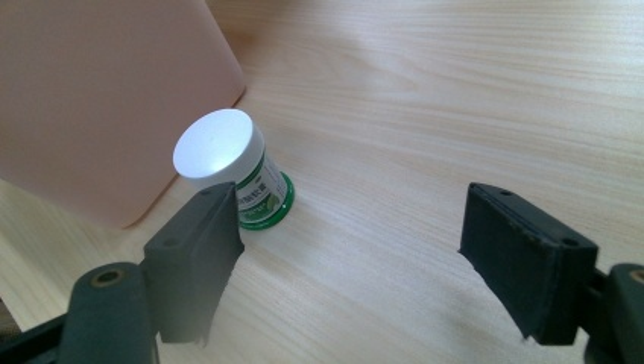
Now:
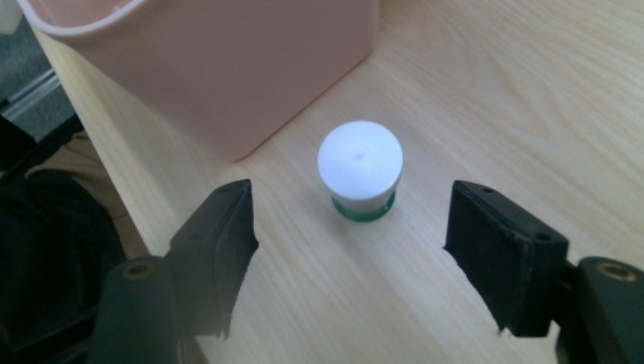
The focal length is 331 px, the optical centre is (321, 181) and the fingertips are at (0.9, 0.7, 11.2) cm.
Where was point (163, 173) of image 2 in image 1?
[58, 269]
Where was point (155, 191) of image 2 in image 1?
[49, 291]
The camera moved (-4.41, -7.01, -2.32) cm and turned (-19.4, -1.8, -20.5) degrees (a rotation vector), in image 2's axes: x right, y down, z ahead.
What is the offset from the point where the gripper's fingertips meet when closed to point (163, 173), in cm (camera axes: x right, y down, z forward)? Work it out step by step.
Same point in image 1: (58, 269)
Lens distortion: small
With the camera's turn undone = (58, 269) rotated by (19.4, 1.8, 20.5) degrees = (76, 62)
Disparity in y = 62 - 173 = -111 px
Pixels from centre = 62 - 181 = -119 px
Depth = (focal length * move down - pixels from centre * move ahead) / disparity = (331 * (-7.01) - (-119) * (-2.32)) / (-111) = (-2320.31 - 276.08) / (-111) = -2596.39 / (-111) = 23.4 cm
Right of the camera = (x - centre x) * depth / focal length = (163 - 321) * 23.4 / 331 = -11.2 cm
Down from the camera = (y - centre y) * depth / focal length = (173 - 181) * 23.4 / 331 = -0.6 cm
From the fingertips = (right, down, depth) - fingertips = (-11.2, -0.6, 23.4) - (0.9, 0.7, 11.2) = (-12.1, -1.3, 12.2) cm
Between the fingers? no
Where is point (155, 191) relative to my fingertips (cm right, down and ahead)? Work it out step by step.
Same point in image 1: (49, 291)
Lens distortion: small
With the camera's turn undone = (49, 291) rotated by (19.4, 1.8, 20.5) degrees = (66, 80)
Disparity in y = 80 - 191 = -111 px
Pixels from centre = 80 - 181 = -101 px
Depth = (focal length * move down - pixels from centre * move ahead) / disparity = (331 * (-7.01) - (-101) * (-2.32)) / (-111) = (-2320.31 - 234.32) / (-111) = -2554.63 / (-111) = 23.0 cm
Right of the camera = (x - centre x) * depth / focal length = (155 - 321) * 23.0 / 331 = -11.5 cm
Down from the camera = (y - centre y) * depth / focal length = (191 - 181) * 23.0 / 331 = 0.7 cm
From the fingertips = (right, down, depth) - fingertips = (-11.5, 0.7, 23.0) - (0.9, 0.7, 11.2) = (-12.4, 0.0, 11.8) cm
Between the fingers? no
